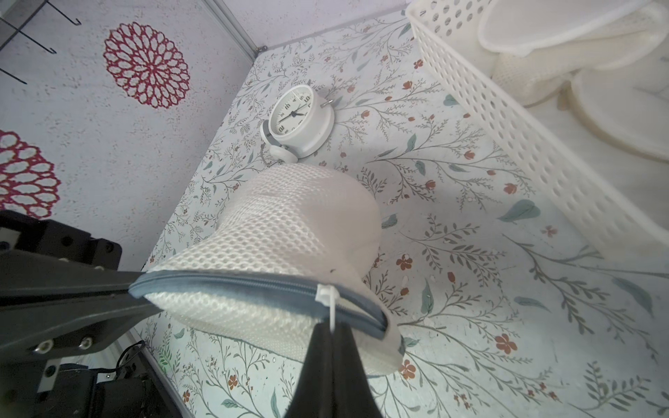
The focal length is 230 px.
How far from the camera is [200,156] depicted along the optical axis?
0.693 metres

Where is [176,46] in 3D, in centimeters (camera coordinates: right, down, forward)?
(-40.2, -38.1, 60.1)

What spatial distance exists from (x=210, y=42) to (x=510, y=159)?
30.69 inches

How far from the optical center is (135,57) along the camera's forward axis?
1.778 ft

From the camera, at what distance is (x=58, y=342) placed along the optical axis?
5.12 inches

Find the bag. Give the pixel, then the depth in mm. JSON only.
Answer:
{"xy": [289, 224], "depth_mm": 129}

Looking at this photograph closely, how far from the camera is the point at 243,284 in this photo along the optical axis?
0.328ft

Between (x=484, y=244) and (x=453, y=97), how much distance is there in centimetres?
18.7

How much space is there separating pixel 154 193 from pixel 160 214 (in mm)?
54

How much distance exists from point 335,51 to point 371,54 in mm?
103

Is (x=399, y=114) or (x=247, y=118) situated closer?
(x=399, y=114)

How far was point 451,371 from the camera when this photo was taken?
21.0 centimetres

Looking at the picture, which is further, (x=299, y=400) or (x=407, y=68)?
(x=407, y=68)

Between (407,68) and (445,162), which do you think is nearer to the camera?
(445,162)

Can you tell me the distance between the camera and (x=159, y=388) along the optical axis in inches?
14.35

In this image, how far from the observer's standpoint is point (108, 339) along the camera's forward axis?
0.153 meters

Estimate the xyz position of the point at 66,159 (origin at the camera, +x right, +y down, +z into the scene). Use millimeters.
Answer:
(-550, -88, 482)

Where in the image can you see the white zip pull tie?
[327,299]

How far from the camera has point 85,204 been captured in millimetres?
515
